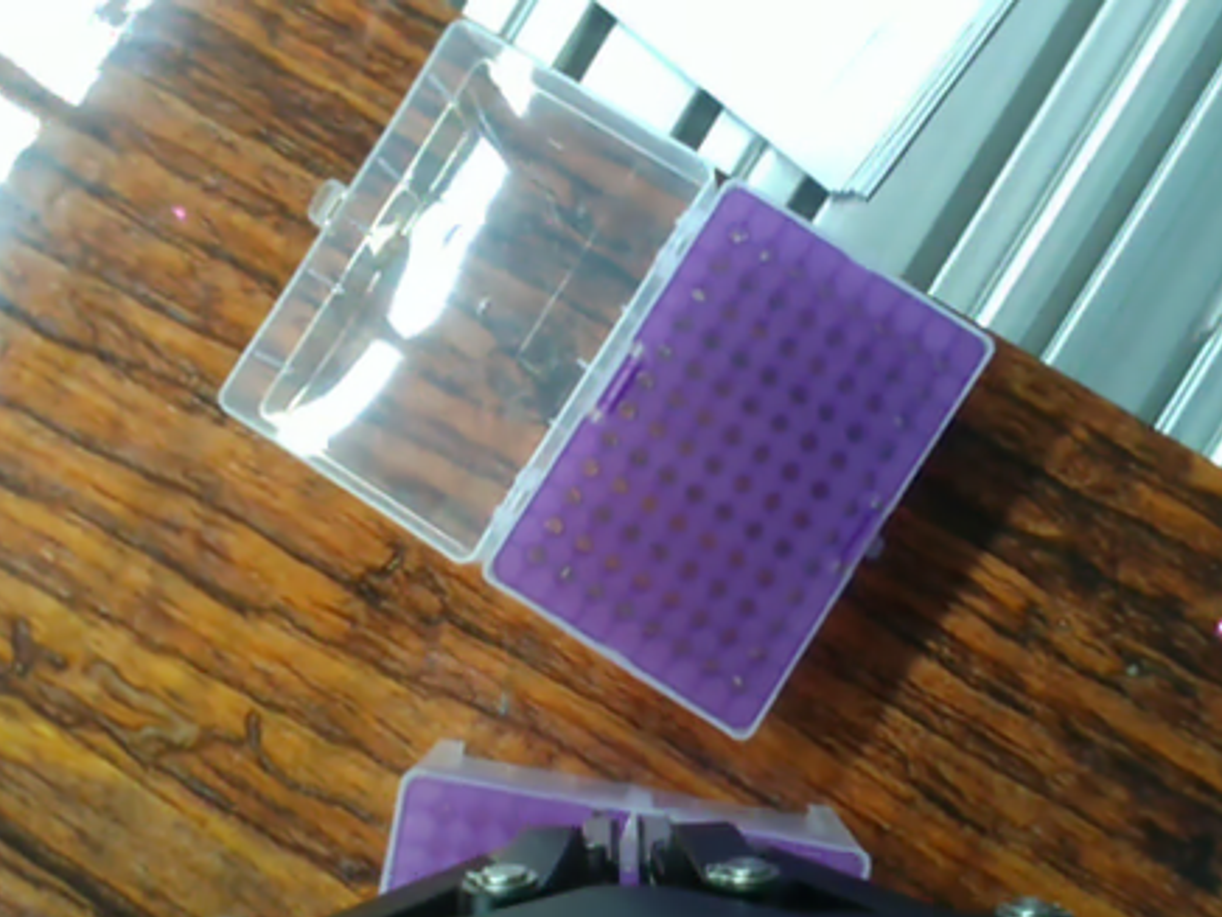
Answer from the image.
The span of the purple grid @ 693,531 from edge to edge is 0.078 meters.
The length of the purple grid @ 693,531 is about 0.118 meters.
